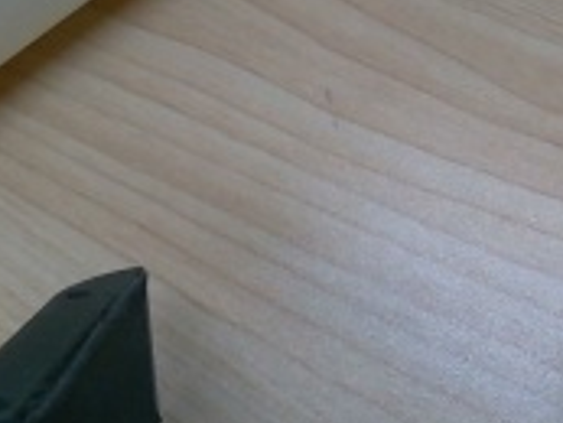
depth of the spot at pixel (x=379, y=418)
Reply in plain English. The spot at pixel (x=379, y=418) appears at a camera distance of 4.1 inches.
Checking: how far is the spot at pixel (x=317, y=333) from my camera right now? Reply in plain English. The distance from the camera to the spot at pixel (x=317, y=333) is 4.4 inches.
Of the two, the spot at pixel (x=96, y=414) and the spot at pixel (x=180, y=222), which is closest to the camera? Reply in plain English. The nearer to the camera, of the spot at pixel (x=96, y=414) and the spot at pixel (x=180, y=222), is the spot at pixel (x=96, y=414).
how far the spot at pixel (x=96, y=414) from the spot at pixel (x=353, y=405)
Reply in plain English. Between the spot at pixel (x=96, y=414) and the spot at pixel (x=353, y=405), the distance is 1.7 inches.
